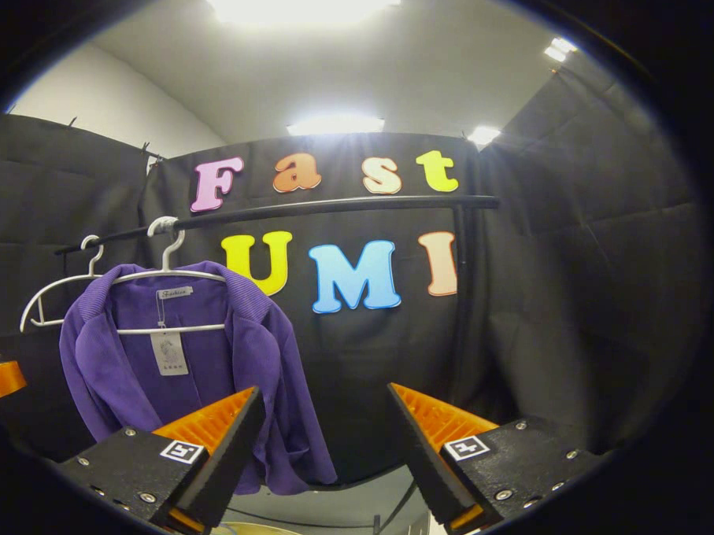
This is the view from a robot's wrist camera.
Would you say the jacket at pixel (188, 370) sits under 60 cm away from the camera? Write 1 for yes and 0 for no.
1
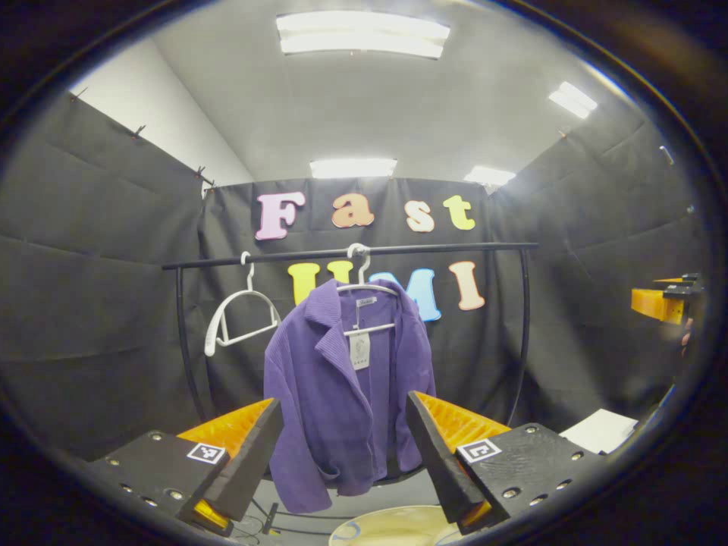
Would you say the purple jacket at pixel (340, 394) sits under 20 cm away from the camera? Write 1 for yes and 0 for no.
0
